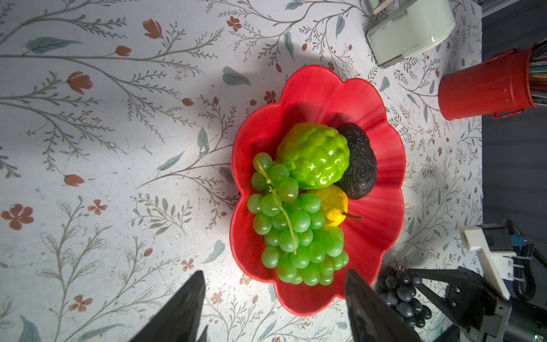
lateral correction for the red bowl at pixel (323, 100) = Right.
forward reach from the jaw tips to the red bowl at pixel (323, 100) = 18 centimeters.
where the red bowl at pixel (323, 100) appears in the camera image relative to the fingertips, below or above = Above.
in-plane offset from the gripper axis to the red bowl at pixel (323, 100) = 6 centimeters to the right and 6 centimeters up.
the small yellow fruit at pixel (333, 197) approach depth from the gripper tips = 12 centimeters.
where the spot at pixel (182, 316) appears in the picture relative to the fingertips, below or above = Below.
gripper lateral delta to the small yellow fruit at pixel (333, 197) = 7 centimeters to the right.
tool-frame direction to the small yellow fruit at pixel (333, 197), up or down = Down.
